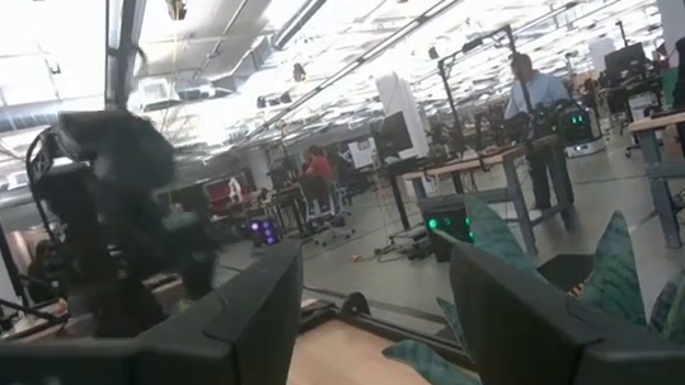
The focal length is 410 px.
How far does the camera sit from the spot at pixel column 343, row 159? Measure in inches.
201.0 in
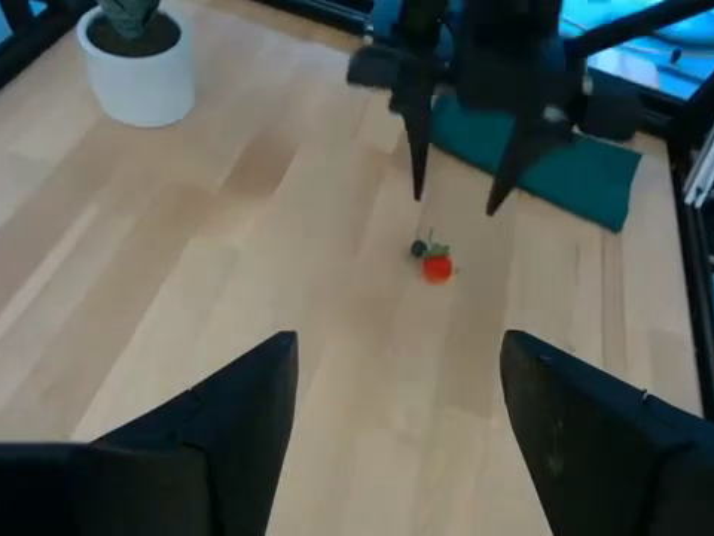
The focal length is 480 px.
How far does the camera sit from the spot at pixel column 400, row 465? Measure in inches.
13.5 in
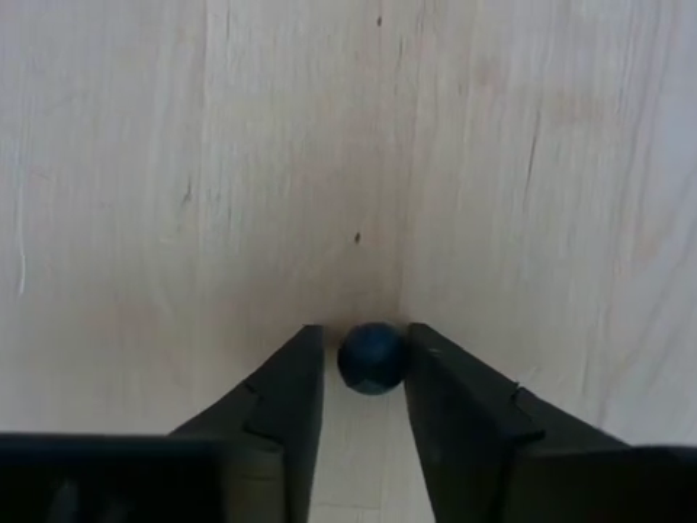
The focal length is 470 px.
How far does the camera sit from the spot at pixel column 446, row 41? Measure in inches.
3.6 in
